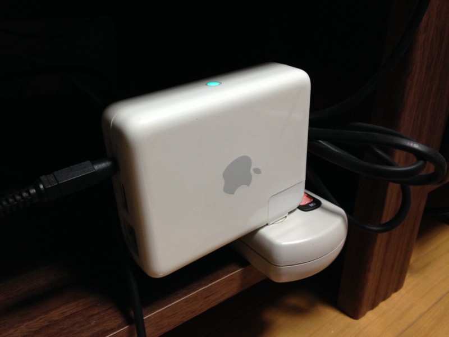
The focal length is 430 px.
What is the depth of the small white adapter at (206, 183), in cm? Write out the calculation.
Edge pixels: (114, 192), (307, 142)
True size ≈ 9.1 cm
Size in pixels = sqrt((307 - 114)^2 + (192 - 142)^2) = 199 px
Distance = focal length * true size / size in pixels = 430 * 9.1 / 199 = 19.7 cm
